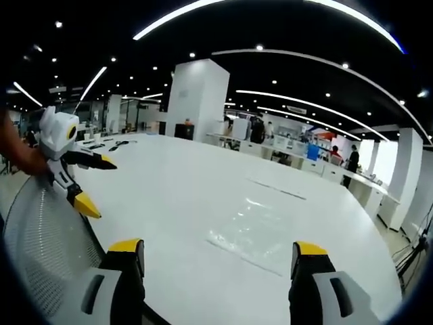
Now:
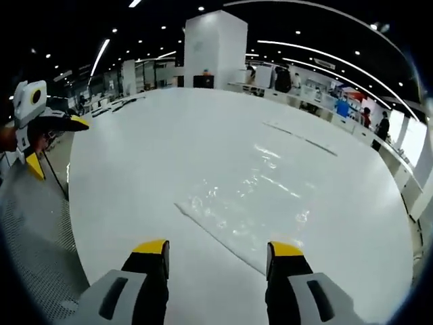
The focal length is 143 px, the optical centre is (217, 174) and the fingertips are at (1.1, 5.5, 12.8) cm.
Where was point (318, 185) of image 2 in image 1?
[294, 225]
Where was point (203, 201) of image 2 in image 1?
[224, 238]
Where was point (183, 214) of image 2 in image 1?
[214, 246]
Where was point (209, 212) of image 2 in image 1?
[233, 245]
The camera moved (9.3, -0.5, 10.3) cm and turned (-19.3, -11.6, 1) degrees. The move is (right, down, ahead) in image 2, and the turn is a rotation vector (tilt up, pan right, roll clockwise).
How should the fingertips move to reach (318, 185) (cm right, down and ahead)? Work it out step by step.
Match in image 1: (294, 225)
Lens distortion: too large to triangulate
Estimated depth: about 22.6 cm
Right of the camera: about 19.8 cm
Down from the camera: about 2.2 cm
From the fingertips = (right, down, depth) - fingertips = (19.8, 2.2, 22.6) - (1.1, 5.5, 12.8) = (18.7, -3.3, 9.8) cm
Between the fingers? no
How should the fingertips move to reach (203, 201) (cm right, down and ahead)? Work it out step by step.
Match in image 1: (224, 238)
Lens distortion: small
Corrected for the turn = (224, 238) rotated by (19.3, 11.6, -1) degrees = (253, 187)
Parallax in x = 253 - 203 = 50 px
Pixels from centre = 253 - 217 = 36 px
Depth = (focal length * move right - pixels from centre * move ahead) / parallax = (143 * 9.3 - 36 * 10.3) / 50 = (1329.9 - 370.8) / 50 = 959.1 / 50 = 19.2 cm
Right of the camera = (x - centre x) * depth / focal length = (203 - 217) * 19.2 / 143 = -1.9 cm
Down from the camera = (y - centre y) * depth / focal length = (201 - 174) * 19.2 / 143 = 3.6 cm
From the fingertips = (right, down, depth) - fingertips = (-1.9, 3.6, 19.2) - (1.1, 5.5, 12.8) = (-3.0, -1.9, 6.4) cm
Between the fingers? no
